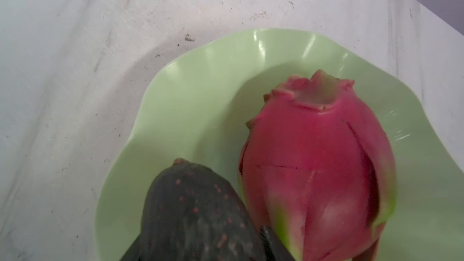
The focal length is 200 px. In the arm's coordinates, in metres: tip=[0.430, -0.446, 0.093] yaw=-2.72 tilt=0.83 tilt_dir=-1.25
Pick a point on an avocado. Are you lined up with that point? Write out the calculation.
Avocado: pixel (197, 228)
Where the gripper would land if it went straight down: (208, 241)
Gap right in the picture: about -0.007 m
Gap up in the picture: about 0.009 m
Picture right, in the arm's axes = (cos(yaw), sin(yaw)) = (cos(-2.72), sin(-2.72)) = (-0.912, -0.409)
Picture up, in the arm's axes = (-sin(yaw), cos(yaw)) = (0.409, -0.912)
Move = gap right * picture right + gap up * picture up = -0.007 * (-0.912, -0.409) + 0.009 * (0.409, -0.912) = (0.010, -0.005) m
New position = tip + move = (0.430, -0.446) + (0.010, -0.005) = (0.440, -0.451) m
Distance to move = sqrt(0.010^2 + (-0.005)^2) = 0.011 m
Lined up (within 0.02 m)? 0.011 < 0.02, so yes
